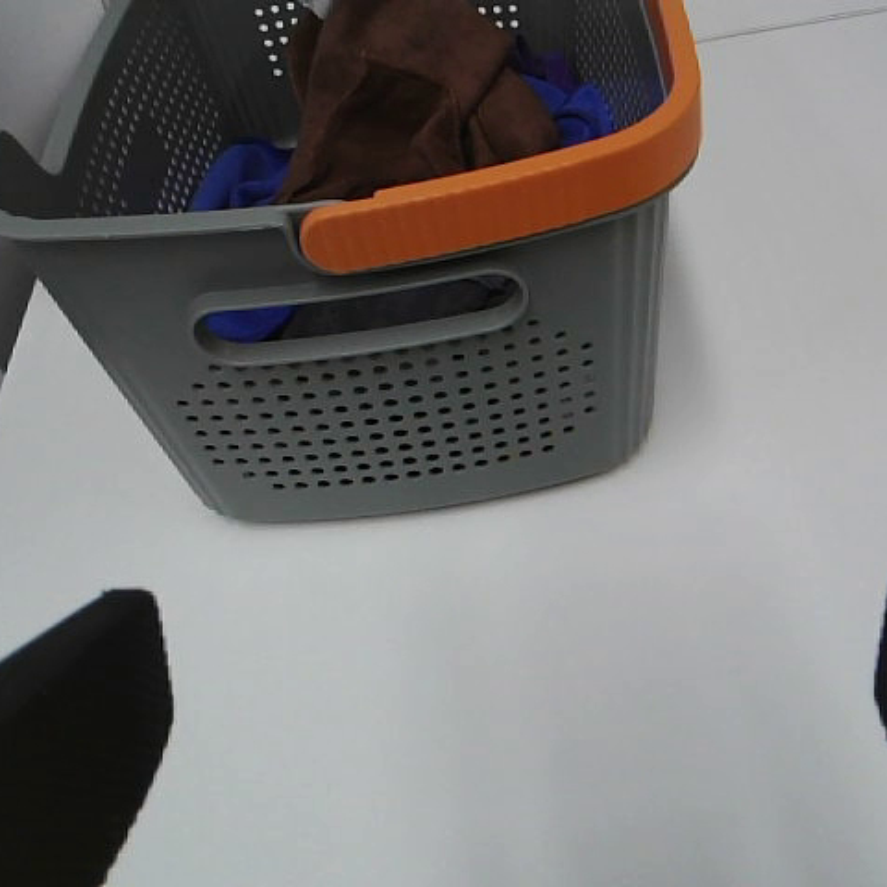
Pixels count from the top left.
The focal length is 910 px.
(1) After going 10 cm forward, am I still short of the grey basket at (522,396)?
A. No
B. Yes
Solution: B
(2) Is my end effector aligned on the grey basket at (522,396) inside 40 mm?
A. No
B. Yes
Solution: A
